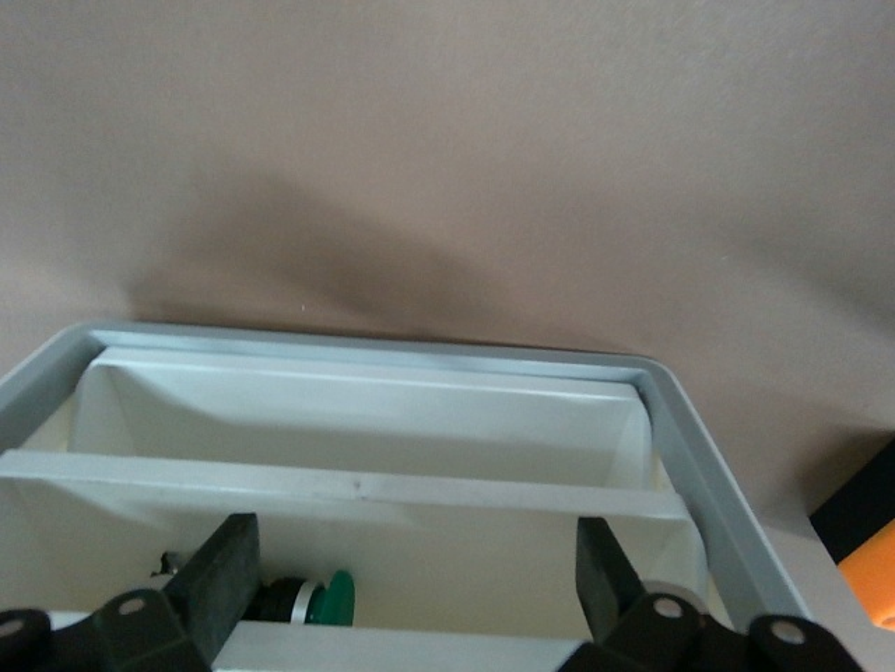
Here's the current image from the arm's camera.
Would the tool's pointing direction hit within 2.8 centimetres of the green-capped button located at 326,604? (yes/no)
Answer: No.
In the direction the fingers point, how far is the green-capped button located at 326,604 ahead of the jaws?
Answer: 3.7 centimetres.
